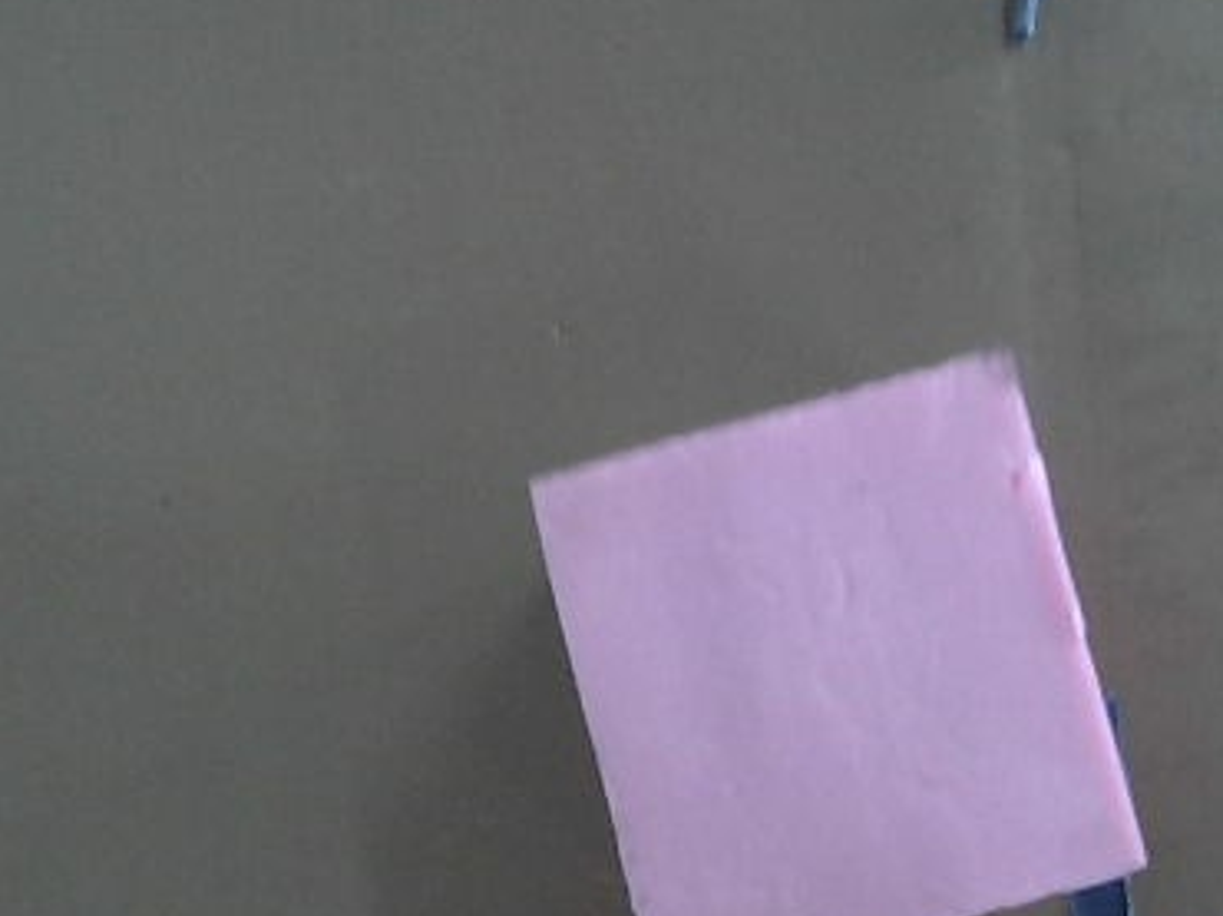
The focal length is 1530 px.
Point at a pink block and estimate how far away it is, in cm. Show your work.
Location: (824, 629)
Endpoints: (593, 740), (1078, 611)
Size in pixels = sqrt((1078 - 593)^2 + (740 - 611)^2) = 502 px
Actual size: about 6.1 cm
Depth = focal length * actual size / size in pixels = 1530 * 6.1 / 502 = 18.6 cm
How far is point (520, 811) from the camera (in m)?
0.241
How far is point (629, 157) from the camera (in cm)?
25.0
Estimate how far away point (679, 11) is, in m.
0.252
